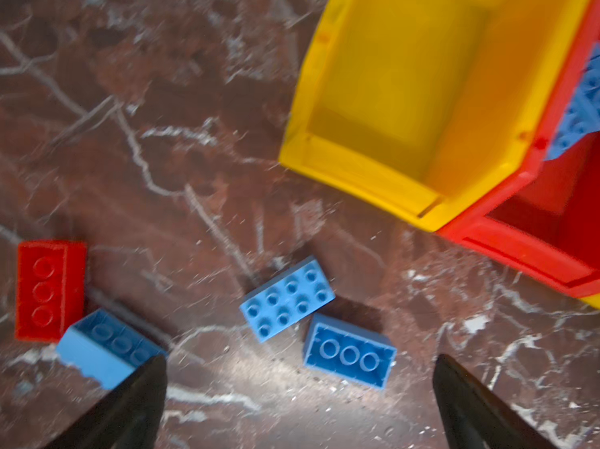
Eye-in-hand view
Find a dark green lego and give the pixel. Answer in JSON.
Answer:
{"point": null}
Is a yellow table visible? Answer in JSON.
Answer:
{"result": false}
Need to know how long the red lego seen at (50,289) is before moving on. (in m) Answer in JSON.
Answer:
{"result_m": 0.068}
From the camera, how far is the containers seen at (357,174), in m? Answer in JSON.
Answer:
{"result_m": 0.177}
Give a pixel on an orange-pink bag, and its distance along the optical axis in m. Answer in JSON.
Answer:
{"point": null, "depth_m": null}
